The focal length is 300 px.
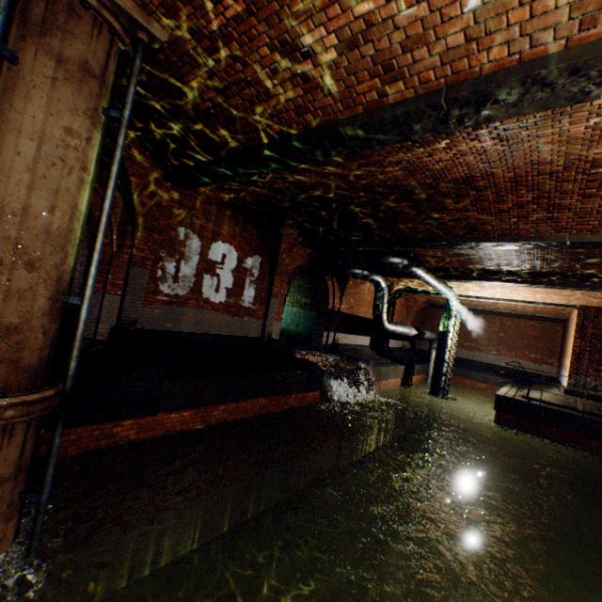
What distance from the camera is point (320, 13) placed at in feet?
9.40

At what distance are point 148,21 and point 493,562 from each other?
625 inches

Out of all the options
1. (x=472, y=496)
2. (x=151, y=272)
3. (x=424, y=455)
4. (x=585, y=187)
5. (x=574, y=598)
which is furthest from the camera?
(x=424, y=455)

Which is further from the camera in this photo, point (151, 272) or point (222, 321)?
point (222, 321)

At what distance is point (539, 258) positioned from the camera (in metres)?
9.03

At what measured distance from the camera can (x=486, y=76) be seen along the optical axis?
290 cm

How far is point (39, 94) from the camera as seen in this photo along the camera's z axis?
114 inches

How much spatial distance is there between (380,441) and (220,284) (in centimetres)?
1220

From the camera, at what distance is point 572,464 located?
1116 cm

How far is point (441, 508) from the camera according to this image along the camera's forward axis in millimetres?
12312

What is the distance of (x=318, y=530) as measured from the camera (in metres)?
9.58

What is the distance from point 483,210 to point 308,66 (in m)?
4.82

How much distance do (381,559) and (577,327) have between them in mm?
12488

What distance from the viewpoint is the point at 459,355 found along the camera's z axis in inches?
977

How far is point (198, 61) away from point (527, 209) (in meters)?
6.23

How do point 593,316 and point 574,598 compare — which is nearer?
point 574,598

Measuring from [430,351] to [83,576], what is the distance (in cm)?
2046

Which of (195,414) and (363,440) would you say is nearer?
(195,414)

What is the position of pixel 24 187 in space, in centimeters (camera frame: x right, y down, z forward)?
(-265, -109, 289)

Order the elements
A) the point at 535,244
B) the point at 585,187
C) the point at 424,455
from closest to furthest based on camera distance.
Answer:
the point at 585,187 → the point at 535,244 → the point at 424,455

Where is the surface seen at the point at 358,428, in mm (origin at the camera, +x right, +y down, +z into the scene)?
(2641, 5819, 13742)

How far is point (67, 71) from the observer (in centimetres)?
302

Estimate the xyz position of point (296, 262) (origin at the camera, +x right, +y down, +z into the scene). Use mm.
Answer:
(-164, -1472, 11633)
